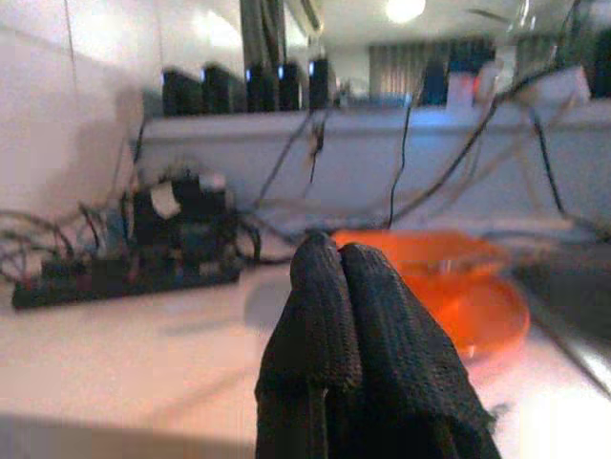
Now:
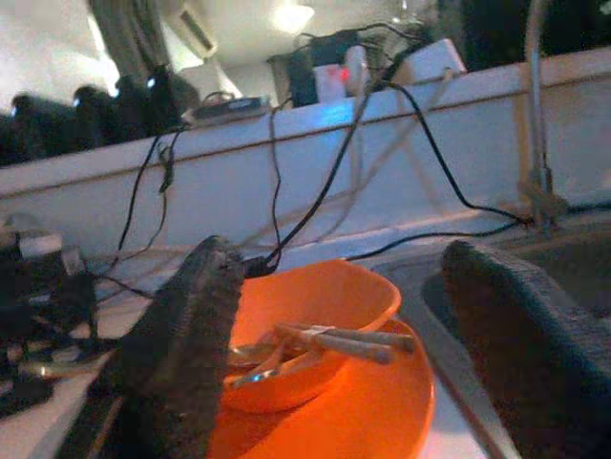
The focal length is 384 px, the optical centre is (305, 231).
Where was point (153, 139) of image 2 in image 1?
[305, 115]
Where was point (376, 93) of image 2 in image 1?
[503, 106]
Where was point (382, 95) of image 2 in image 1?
[507, 108]
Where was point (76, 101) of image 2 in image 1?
[248, 74]
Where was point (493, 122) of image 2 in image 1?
[605, 147]
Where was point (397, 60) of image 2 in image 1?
[527, 79]
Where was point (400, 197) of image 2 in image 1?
[503, 197]
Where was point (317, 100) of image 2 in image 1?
[446, 103]
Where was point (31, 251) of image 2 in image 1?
[206, 184]
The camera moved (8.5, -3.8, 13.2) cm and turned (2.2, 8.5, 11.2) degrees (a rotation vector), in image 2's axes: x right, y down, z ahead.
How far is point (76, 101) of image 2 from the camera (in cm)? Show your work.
In image 1: (248, 74)
Lens distortion: small
With the camera's turn undone = (248, 74) rotated by (-2.2, -8.5, -11.2) degrees = (160, 105)
Disparity in x = 160 - 76 = 84 px
Pixels from centre = 160 - 305 = -145 px
Depth = (focal length × move right - pixels from centre × move ahead) / disparity = (384 × 8.5 - (-145) × 13.2) / 84 = (3264 - (-1914)) / 84 = 5178 / 84 = 61.6 cm
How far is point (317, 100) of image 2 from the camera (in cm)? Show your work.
In image 1: (446, 103)
Lens distortion: small
With the camera's turn undone = (446, 103) rotated by (-2.2, -8.5, -11.2) degrees = (359, 105)
Disparity in x = 359 - 317 = 42 px
Pixels from centre = 359 - 305 = 54 px
Depth = (focal length × move right - pixels from centre × move ahead) / disparity = (384 × 8.5 - 54 × 13.2) / 42 = (3264 - 712.8) / 42 = 2551.2 / 42 = 60.7 cm
